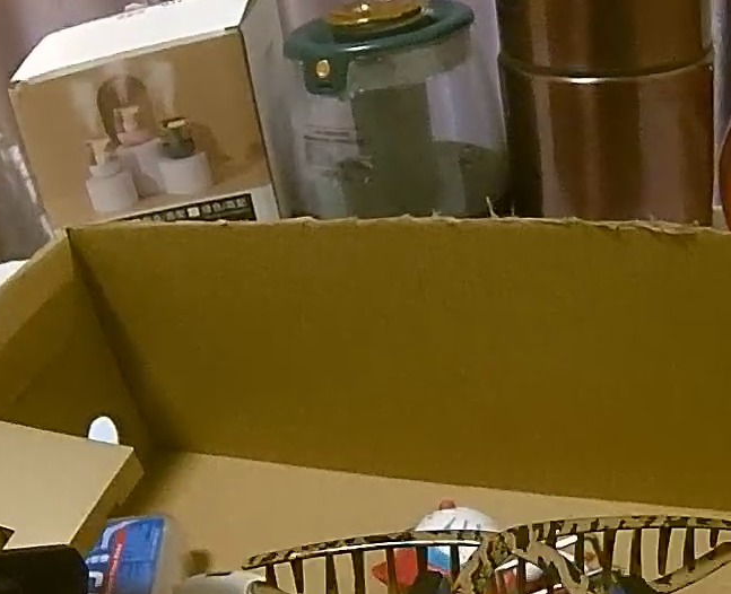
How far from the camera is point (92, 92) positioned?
414mm

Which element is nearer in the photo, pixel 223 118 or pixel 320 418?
pixel 320 418

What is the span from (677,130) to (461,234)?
0.563ft

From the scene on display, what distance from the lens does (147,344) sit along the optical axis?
377 millimetres

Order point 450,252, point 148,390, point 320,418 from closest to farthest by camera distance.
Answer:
1. point 450,252
2. point 320,418
3. point 148,390

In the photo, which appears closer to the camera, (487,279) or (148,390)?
(487,279)

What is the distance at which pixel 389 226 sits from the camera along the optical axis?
296 mm

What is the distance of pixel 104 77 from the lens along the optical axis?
41.1 cm

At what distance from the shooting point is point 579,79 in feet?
1.289

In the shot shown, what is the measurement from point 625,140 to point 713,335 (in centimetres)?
16.1

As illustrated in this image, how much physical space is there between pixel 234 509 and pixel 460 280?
158mm

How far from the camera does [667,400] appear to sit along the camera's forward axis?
0.289 metres

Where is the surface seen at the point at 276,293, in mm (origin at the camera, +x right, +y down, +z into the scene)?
(-35, -2, 331)

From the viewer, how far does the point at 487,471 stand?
13.52 inches

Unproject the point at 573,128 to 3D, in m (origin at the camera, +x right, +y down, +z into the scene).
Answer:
(0.101, -0.085, 0.408)

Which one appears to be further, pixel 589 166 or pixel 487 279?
pixel 589 166

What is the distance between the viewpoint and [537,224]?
274 millimetres

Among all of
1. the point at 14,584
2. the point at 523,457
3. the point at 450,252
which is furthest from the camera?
the point at 523,457

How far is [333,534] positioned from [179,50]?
24.3cm

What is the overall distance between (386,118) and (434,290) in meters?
0.148

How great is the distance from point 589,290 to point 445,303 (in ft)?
0.173

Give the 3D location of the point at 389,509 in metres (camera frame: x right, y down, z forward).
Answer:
(0.009, 0.090, 0.352)

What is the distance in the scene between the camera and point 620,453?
1.022ft
